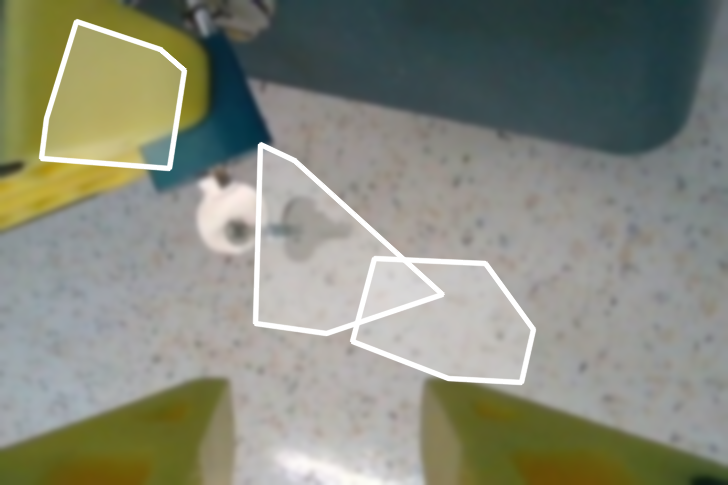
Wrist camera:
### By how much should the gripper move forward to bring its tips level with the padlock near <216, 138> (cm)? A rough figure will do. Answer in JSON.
{"answer_cm": 5}

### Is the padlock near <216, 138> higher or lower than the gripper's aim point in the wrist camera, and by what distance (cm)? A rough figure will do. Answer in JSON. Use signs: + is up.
{"up_cm": 2}

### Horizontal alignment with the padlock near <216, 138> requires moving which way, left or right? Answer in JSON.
{"answer": "left"}

